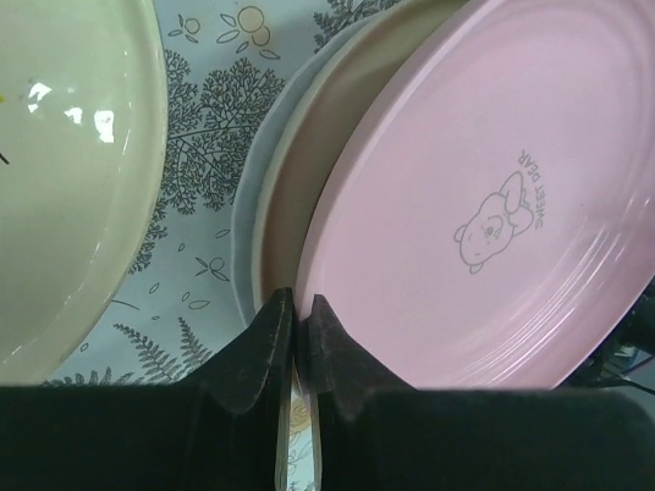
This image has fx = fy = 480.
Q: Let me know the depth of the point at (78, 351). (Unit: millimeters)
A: Around 195 millimetres.
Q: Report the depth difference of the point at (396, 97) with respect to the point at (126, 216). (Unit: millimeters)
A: Around -29 millimetres.
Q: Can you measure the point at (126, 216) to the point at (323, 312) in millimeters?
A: Around 71 millimetres.
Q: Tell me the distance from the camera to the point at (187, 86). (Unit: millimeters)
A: Around 183 millimetres.
